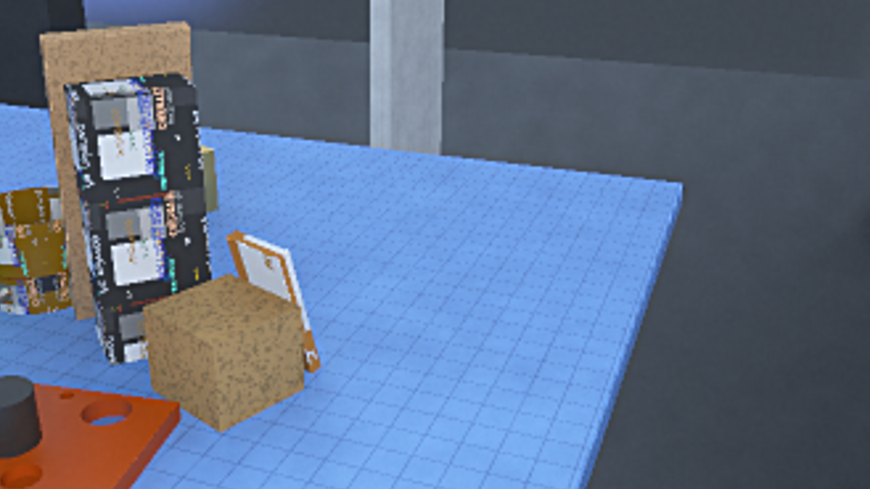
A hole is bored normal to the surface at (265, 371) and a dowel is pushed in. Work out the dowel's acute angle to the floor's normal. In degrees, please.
90 deg
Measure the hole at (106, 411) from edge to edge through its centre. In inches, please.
1.4 inches
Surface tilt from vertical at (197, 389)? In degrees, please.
0 deg
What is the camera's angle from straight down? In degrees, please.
67 deg
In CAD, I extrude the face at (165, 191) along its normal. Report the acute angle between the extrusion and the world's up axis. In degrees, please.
90 deg
